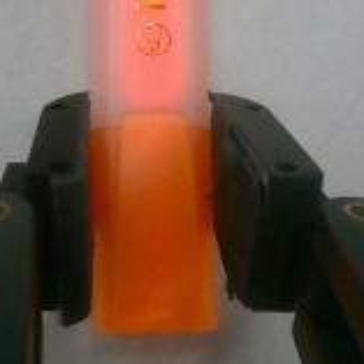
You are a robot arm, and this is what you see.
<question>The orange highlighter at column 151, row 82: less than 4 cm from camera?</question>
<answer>no</answer>
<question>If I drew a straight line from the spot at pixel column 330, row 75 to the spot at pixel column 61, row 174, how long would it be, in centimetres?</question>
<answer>About 7.2 cm.</answer>
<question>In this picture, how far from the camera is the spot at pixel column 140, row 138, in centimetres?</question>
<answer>Its depth is about 8.6 cm.</answer>
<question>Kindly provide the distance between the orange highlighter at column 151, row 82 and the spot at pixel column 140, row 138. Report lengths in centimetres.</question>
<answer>Just about 1.1 cm.</answer>
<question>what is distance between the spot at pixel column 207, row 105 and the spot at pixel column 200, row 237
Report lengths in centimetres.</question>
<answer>About 2.5 cm, straight-line.</answer>
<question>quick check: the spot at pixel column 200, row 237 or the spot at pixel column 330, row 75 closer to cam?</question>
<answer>Looks like the spot at pixel column 200, row 237.</answer>
